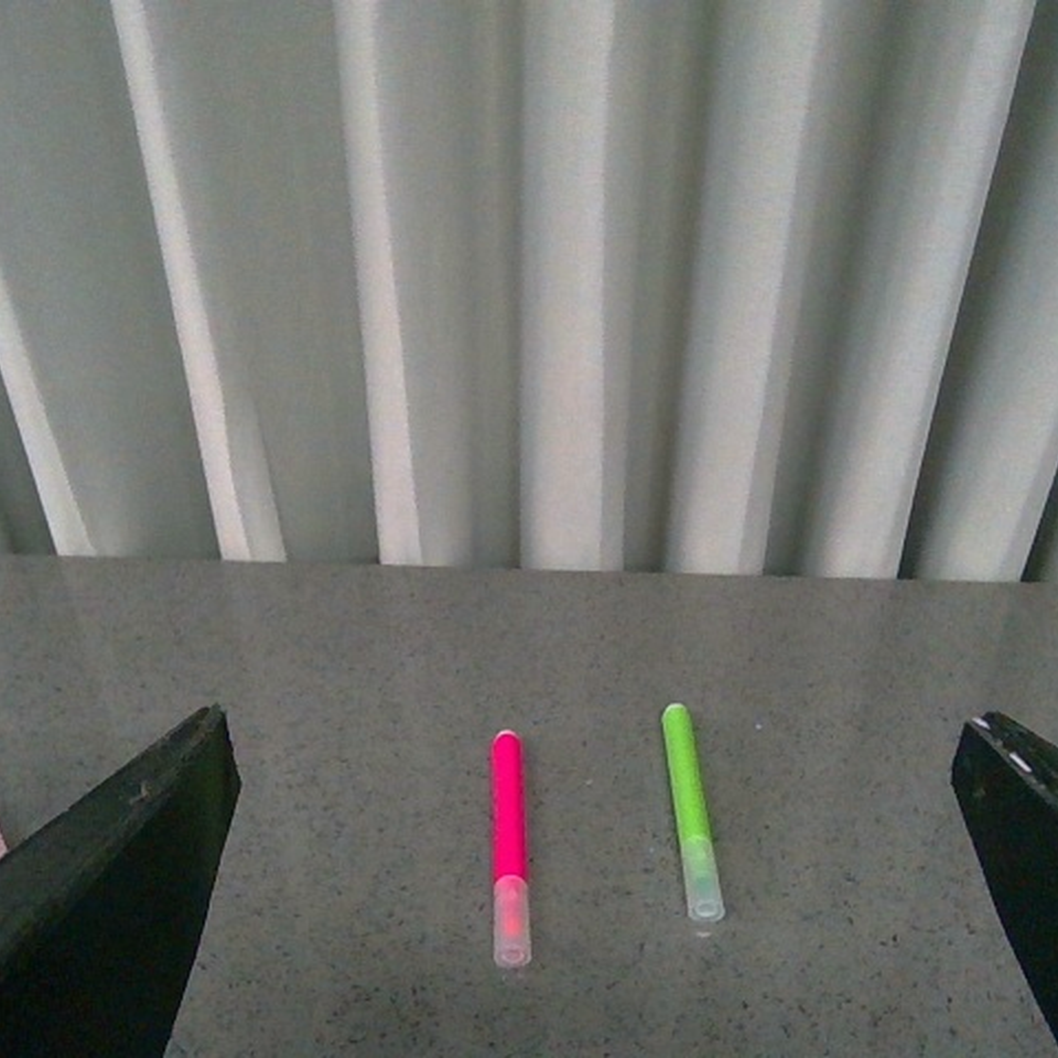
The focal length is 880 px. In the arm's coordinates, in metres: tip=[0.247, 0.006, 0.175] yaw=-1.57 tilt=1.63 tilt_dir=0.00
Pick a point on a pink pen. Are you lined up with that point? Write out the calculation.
Pink pen: pixel (510, 787)
Where the gripper would land, going straight down: below the image
Gap right in the image ~ -0.014 m
Gap up in the image ~ 0.259 m
Image right, in the arm's axes = (cos(yaw), sin(yaw)) = (cos(-1.57), sin(-1.57)) = (0.001, -1.000)
Image up, in the arm's axes = (-sin(yaw), cos(yaw)) = (1.000, 0.001)
Move = gap right * image right + gap up * image up = -0.014 * (0.001, -1.000) + 0.259 * (1.000, 0.001) = (0.259, 0.014) m
Target = tip + move = (0.247, 0.006) + (0.259, 0.014) = (0.506, 0.020) m
Distance to move = sqrt(0.259**2 + 0.014**2) = 0.259 m
Lined up (within 0.02 m)? 0.259 >= 0.02, so no
